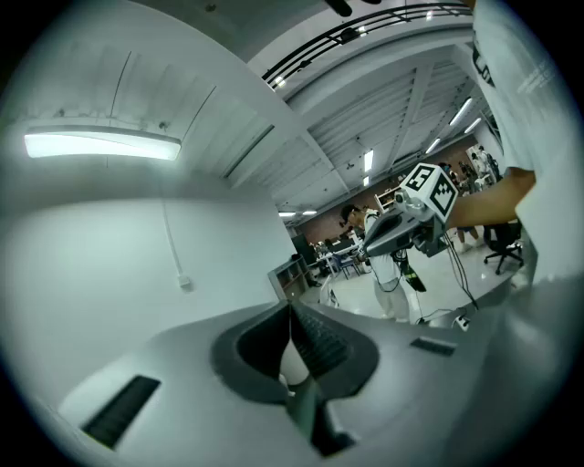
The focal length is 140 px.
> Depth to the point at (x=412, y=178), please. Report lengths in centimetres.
20.9 centimetres
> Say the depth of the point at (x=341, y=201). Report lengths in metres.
5.028 metres
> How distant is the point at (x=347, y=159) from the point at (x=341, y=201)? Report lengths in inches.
98.9 inches
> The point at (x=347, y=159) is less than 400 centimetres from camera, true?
Yes
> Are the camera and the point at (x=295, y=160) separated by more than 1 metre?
Yes
